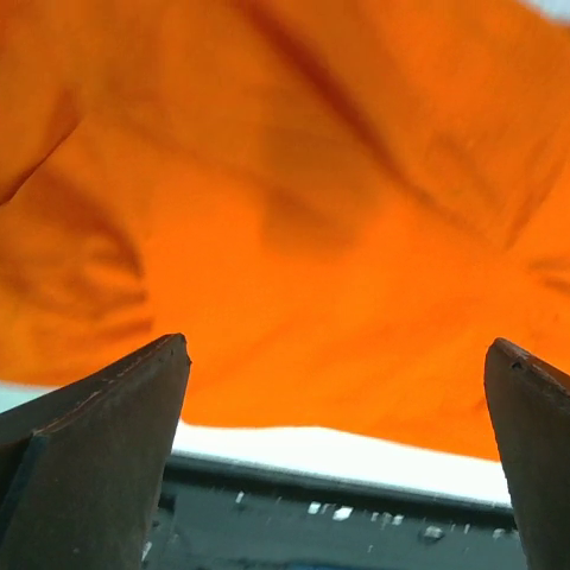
What is the distance that the fingertips are from the black mounting rail @ (317, 512) in centimetres?
Answer:
19.5 centimetres.
